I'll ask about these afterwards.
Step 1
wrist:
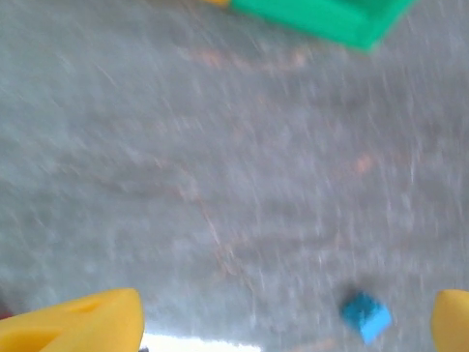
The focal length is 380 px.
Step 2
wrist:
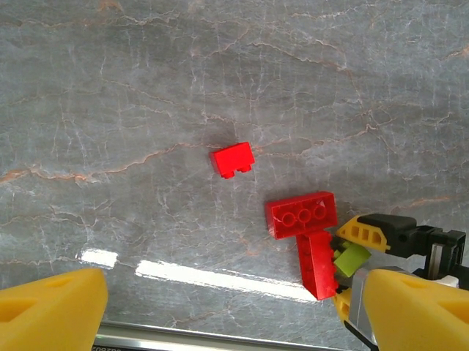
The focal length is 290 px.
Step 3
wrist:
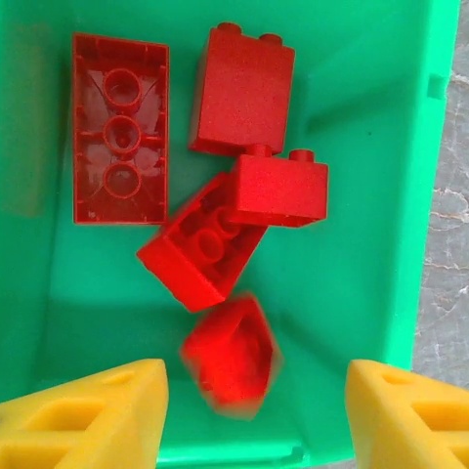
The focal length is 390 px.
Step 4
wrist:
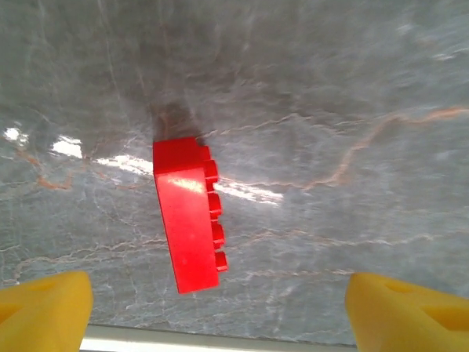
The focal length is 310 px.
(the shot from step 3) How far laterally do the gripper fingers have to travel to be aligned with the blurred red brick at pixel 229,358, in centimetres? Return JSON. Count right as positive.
{"right_cm": -0.9}
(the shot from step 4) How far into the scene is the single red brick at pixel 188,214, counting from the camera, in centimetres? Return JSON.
{"result_cm": 12.2}
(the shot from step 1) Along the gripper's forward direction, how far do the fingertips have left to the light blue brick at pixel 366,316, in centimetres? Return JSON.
{"result_cm": 17.2}
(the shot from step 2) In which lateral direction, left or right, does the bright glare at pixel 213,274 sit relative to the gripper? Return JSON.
{"result": "left"}
